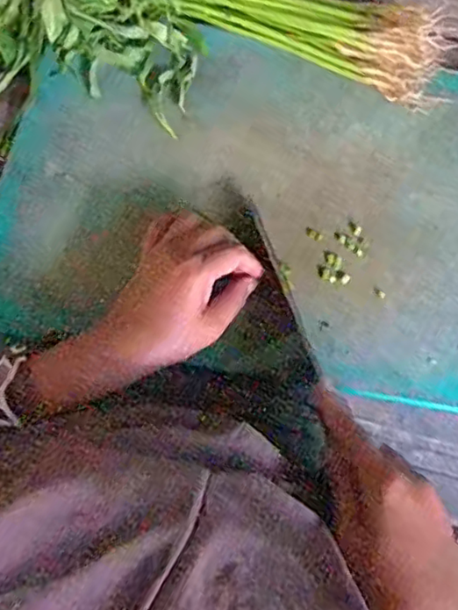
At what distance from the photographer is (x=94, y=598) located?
24.4 centimetres

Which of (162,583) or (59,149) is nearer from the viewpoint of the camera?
(162,583)

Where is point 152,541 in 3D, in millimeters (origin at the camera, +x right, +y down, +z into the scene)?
(-30, 94, 270)

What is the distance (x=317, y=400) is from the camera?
410 mm

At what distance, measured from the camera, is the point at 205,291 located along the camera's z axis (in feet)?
1.419

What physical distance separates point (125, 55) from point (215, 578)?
41.4 cm

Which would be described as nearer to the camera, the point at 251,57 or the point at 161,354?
the point at 161,354

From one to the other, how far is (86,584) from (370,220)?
1.127 ft

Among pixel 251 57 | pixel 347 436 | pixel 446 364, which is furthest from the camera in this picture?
pixel 251 57

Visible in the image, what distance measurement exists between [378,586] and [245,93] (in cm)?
37.4

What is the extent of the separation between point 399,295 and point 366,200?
0.275 ft

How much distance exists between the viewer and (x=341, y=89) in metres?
0.510

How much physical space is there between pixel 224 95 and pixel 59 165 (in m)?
0.151

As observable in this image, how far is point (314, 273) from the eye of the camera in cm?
48.1

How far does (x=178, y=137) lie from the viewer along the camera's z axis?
1.647 ft

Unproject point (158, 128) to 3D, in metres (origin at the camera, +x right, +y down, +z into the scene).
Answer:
(-0.060, -0.151, 0.503)

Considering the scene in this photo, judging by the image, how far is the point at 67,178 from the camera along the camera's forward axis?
0.496m

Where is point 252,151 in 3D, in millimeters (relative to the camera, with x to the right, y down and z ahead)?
(20, -130, 494)

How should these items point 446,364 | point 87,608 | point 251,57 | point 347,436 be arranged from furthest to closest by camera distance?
1. point 251,57
2. point 446,364
3. point 347,436
4. point 87,608

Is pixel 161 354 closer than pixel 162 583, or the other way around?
pixel 162 583

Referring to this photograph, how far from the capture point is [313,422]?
0.400 meters

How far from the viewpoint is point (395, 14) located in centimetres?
49.3

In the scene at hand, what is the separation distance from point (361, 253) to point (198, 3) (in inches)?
10.69
